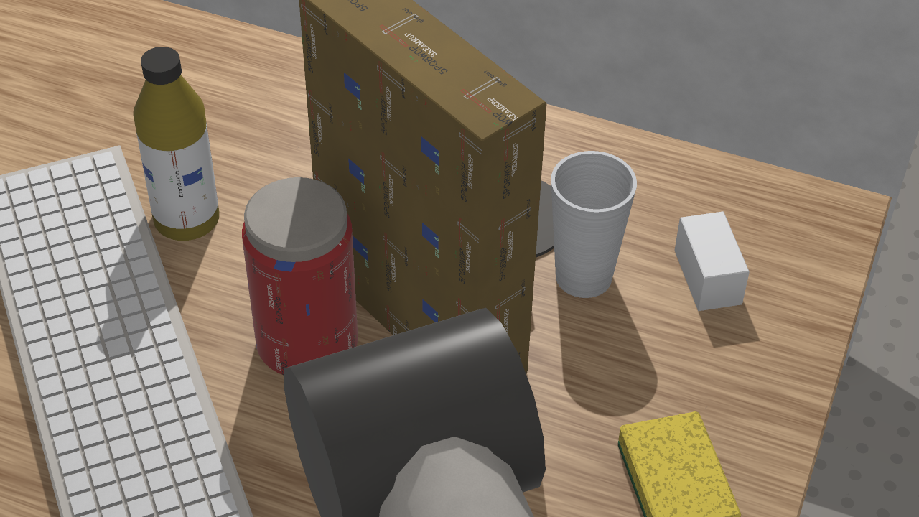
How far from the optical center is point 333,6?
112.0 centimetres

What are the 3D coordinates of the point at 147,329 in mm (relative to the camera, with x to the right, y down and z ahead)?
(-248, 56, 1282)

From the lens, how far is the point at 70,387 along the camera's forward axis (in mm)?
1239

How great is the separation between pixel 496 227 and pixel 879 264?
1267 millimetres

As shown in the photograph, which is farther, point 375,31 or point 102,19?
point 102,19

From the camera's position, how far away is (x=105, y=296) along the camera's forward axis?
130.0cm

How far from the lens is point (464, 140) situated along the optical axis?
1.050 metres

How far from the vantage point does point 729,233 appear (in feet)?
4.335

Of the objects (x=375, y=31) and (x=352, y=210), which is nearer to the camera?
(x=375, y=31)

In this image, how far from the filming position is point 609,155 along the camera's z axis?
1278 millimetres

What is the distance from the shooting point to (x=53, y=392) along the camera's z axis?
4.055 feet

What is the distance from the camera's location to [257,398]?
1256 millimetres

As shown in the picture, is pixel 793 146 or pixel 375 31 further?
pixel 793 146

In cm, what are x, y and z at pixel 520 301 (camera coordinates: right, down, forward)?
(4.6, 3.2, 119.7)

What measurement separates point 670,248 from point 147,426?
46.1 centimetres

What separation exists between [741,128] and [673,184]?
511mm

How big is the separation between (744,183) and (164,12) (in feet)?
1.908
